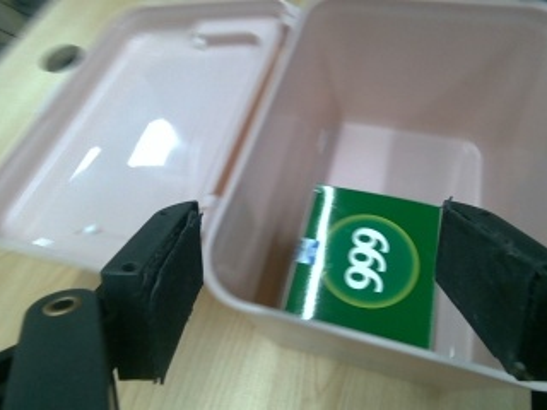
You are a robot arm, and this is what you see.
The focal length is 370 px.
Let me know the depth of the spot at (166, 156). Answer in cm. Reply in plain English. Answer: Approximately 24.0 cm.
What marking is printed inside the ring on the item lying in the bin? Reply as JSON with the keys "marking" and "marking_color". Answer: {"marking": "999", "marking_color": "white"}
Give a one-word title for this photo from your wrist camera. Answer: Unboxing
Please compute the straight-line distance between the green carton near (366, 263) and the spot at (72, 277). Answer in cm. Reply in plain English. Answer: Around 24.0 cm, point to point.
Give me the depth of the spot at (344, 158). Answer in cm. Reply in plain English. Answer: It's about 32.8 cm away.
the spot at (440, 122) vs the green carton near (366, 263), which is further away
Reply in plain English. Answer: The spot at (440, 122) is the farther one.
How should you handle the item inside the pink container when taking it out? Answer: Grip it gently by its opposite sides and lift it straight up so you don't crush it or bump the container walls.
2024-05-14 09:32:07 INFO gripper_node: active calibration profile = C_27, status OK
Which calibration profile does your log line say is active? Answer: The active calibration profile is C_27.
